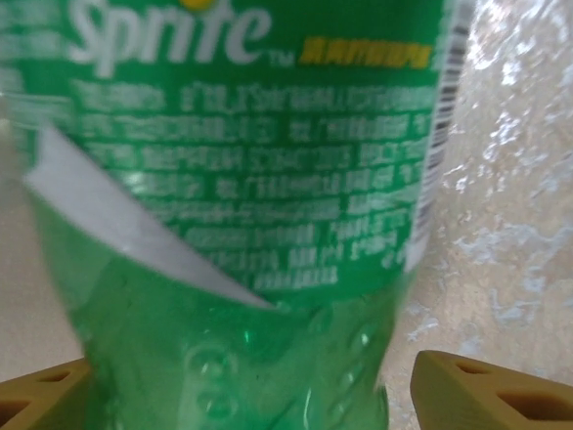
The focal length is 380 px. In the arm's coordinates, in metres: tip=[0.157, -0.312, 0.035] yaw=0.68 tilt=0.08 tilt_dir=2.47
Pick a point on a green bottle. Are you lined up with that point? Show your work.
Green bottle: at (233, 160)
Spot straight below the gripper: (260, 322)
Gap right in the picture ≈ -0.003 m
Gap up in the picture ≈ 0.057 m
Picture right, in the arm's axes = (cos(yaw), sin(yaw)) = (cos(0.68), sin(0.68)) = (0.778, 0.629)
Picture up, in the arm's axes = (-sin(yaw), cos(yaw)) = (-0.629, 0.778)
Move = gap right × picture right + gap up × picture up = -0.003 × (0.778, 0.629) + 0.057 × (-0.629, 0.778) = (-0.038, 0.042) m
New position = tip + move = (0.157, -0.312) + (-0.038, 0.042) = (0.119, -0.270) m
Length of the move = √((-0.038)² + 0.042²) = 0.057 m
Lined up (within 0.02 m)? 0.057 ≥ 0.02, so no
